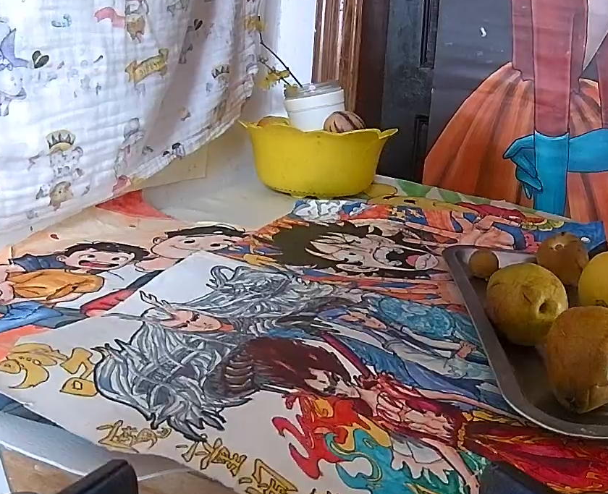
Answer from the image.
[INFO] nearer of point [504, 107] and point [231, 412]: Point [231, 412]
[INFO] viewer distance to point [261, 30]: 76.6 centimeters
[INFO] line length point [216, 108] to point [96, 181]: 23.1 centimeters
[INFO] point [216, 108] range from camera: 65.5 centimeters
[INFO] proximity winner point [96, 181] vs point [535, 8]: Point [96, 181]
